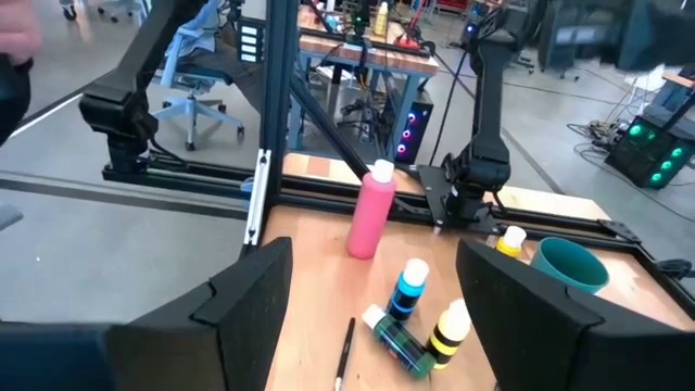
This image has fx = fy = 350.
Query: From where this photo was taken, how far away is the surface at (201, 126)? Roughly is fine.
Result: 252 cm
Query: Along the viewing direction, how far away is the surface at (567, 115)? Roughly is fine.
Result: 425 cm
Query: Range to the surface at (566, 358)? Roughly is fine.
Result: 6 cm
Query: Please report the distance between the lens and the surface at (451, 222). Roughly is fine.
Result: 64 cm
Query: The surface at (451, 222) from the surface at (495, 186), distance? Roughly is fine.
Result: 10 cm
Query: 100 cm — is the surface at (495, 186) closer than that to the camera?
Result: Yes
